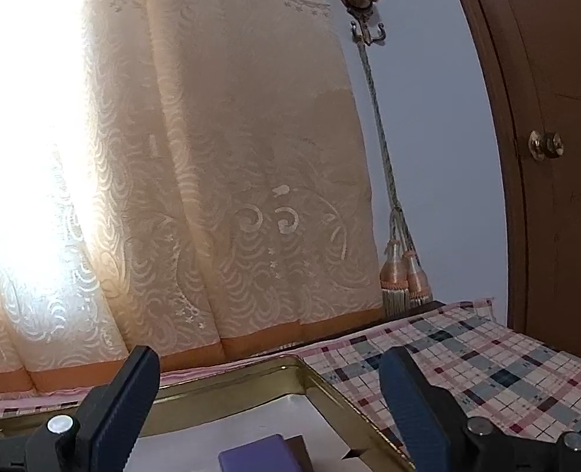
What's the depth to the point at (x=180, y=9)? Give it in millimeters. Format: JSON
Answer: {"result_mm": 313}
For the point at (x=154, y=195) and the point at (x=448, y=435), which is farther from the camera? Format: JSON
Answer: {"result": "point at (x=154, y=195)"}
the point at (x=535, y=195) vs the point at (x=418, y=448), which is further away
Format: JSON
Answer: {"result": "point at (x=535, y=195)"}
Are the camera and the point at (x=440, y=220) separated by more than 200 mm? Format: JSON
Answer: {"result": true}
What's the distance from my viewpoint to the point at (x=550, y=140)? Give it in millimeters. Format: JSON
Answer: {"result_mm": 548}
